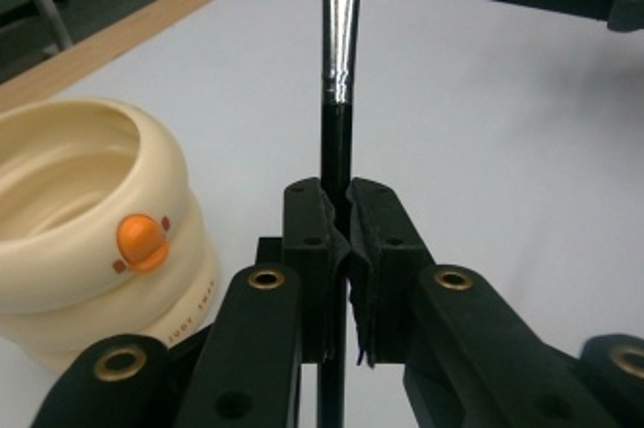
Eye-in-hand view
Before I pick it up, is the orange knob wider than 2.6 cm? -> nope
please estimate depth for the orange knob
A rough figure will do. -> about 15 cm
